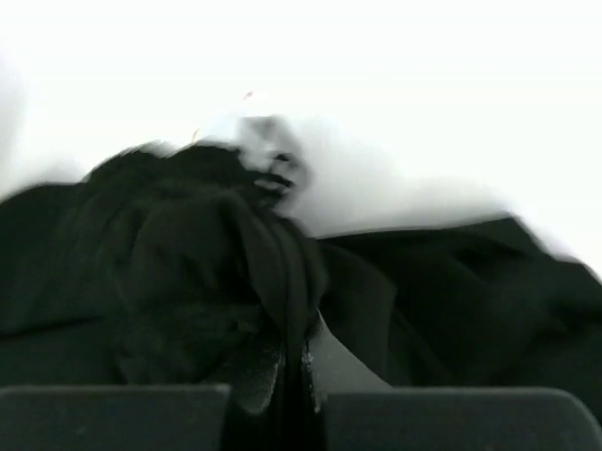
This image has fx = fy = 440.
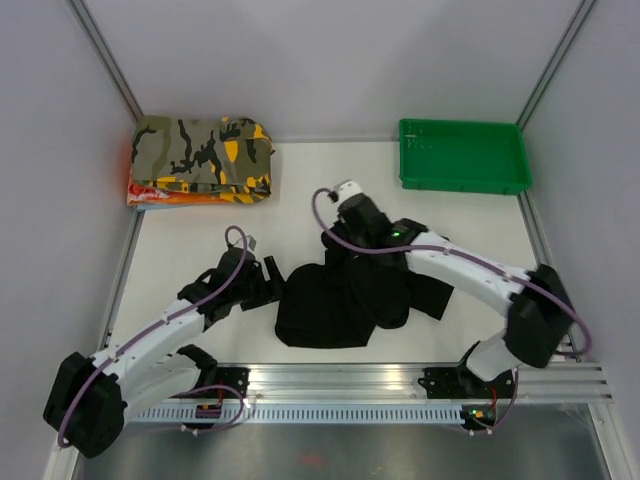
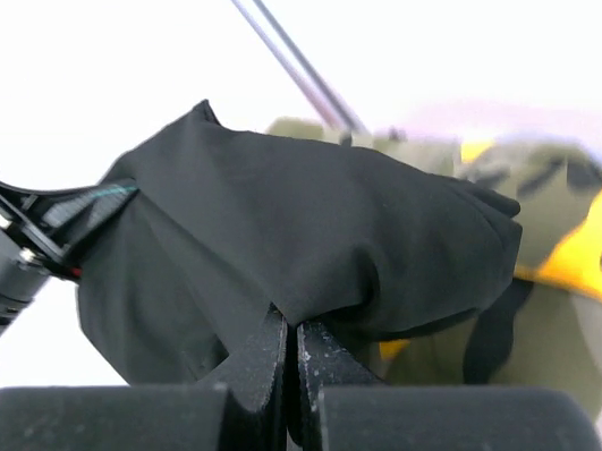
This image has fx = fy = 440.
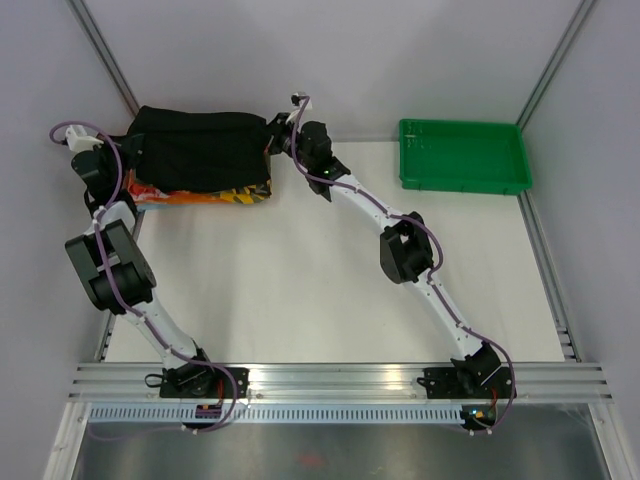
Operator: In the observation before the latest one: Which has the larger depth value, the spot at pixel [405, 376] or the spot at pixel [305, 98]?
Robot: spot at pixel [305, 98]
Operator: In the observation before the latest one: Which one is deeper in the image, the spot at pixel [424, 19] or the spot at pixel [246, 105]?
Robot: spot at pixel [246, 105]
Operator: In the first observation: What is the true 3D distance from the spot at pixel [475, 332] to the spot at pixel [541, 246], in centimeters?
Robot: 8
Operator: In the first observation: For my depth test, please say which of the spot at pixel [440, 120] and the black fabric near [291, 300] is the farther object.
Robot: spot at pixel [440, 120]
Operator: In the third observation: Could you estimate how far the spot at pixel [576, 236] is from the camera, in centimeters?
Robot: 22
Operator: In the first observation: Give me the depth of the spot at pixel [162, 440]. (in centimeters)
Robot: 3
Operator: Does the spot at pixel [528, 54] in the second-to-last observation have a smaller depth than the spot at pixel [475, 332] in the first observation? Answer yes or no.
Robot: No.
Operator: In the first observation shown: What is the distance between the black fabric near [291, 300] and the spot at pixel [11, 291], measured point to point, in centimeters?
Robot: 21
